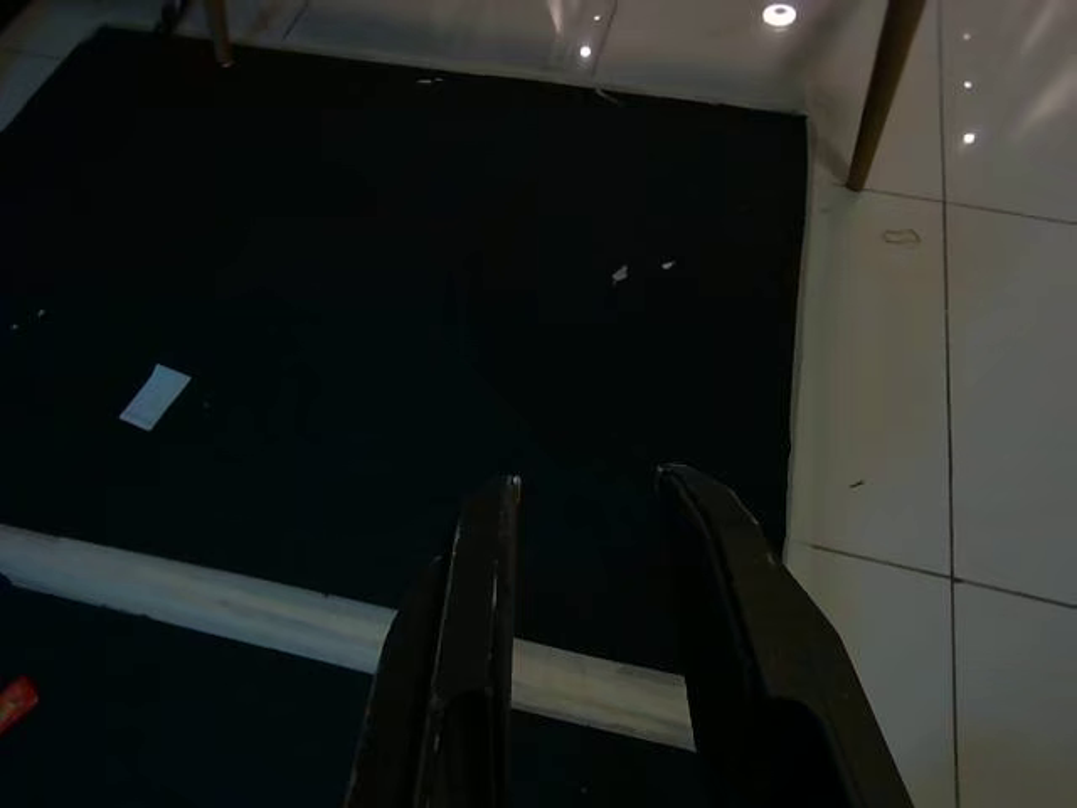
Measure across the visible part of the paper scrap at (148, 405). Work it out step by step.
True size ≈ 8.7 cm
Edge pixels: (135, 425), (174, 370)
Size in pixels = √((174 - 135)² + (425 - 370)²) = 67 px
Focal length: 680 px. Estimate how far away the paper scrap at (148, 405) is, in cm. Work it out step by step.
Depth = focal length × true size / size in pixels = 680 × 8.7 / 67 = 88.3 cm
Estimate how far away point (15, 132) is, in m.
1.15
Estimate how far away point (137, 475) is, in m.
0.86
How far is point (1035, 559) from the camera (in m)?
0.80
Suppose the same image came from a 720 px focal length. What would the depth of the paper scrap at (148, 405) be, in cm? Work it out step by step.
Depth = focal length × true size / size in pixels = 720 × 8.7 / 67 = 93.5 cm
